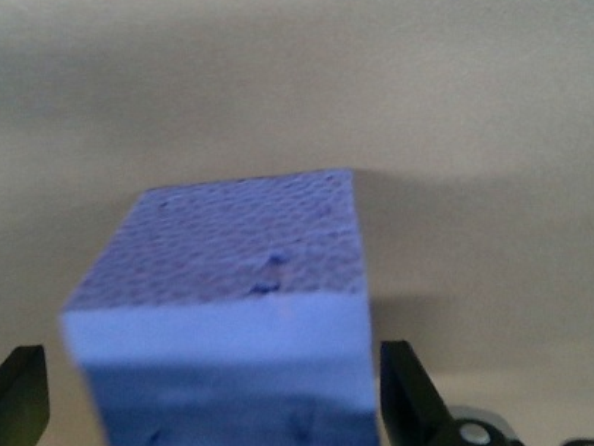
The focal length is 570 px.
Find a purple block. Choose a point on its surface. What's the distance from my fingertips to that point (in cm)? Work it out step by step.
Where the fingertips would meet: pixel (216, 350), depth ≈ 16.4 cm
Purple block: pixel (215, 325), depth ≈ 11.0 cm
Forward = object depth − fingertip depth = 11.0 − 16.4 = -5.4 cm
Right of the fingertips ≈ 0.3 cm
Down from the fingertips ≈ -2.4 cm
Distance = √(forward² + right² + down²) = √((-5.4)² + 0.3² + (-2.4)²) = 5.9 cm
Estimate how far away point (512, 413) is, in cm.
17.5
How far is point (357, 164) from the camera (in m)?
0.153
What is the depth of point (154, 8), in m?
0.145
